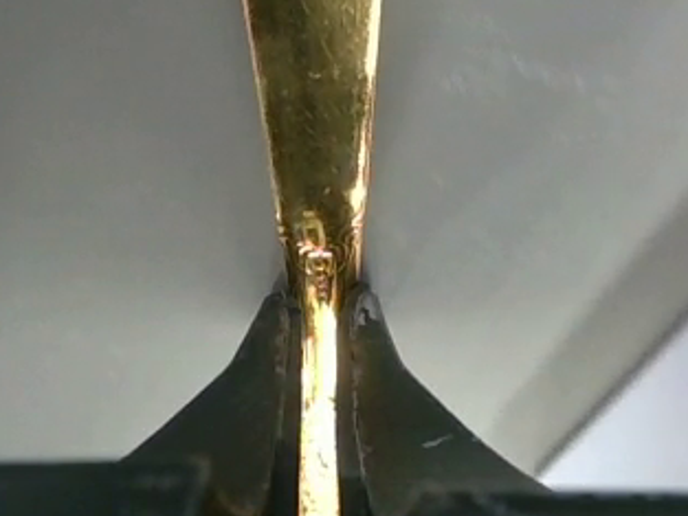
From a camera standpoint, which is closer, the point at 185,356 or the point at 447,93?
the point at 447,93

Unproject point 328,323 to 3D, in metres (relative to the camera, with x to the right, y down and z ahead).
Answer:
(-0.002, 0.010, 0.132)

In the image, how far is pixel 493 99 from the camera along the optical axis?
125 millimetres

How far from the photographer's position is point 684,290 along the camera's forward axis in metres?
0.155

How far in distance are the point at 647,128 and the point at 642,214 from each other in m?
0.017

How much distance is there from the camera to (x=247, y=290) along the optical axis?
148mm

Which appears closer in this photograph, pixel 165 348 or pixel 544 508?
pixel 544 508

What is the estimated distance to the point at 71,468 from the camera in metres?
0.035

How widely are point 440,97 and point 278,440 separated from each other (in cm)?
6.0

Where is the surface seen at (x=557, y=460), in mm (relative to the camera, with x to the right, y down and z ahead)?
(44, 42, 183)

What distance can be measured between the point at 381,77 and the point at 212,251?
4.2 cm

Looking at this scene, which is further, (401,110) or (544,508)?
(401,110)

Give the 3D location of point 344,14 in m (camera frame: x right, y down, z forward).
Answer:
(0.000, -0.032, 0.110)

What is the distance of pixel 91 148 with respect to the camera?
0.126m

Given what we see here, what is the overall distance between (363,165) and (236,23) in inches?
1.13

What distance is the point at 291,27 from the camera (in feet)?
0.364

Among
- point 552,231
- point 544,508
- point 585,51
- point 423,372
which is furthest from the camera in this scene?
point 423,372

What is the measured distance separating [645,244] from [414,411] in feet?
0.233

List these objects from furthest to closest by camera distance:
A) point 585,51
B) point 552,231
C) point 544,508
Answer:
point 552,231, point 585,51, point 544,508

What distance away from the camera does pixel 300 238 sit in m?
0.135

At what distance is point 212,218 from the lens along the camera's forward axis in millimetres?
136

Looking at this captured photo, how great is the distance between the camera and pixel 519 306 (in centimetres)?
15.5

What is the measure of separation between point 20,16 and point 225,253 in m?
0.050
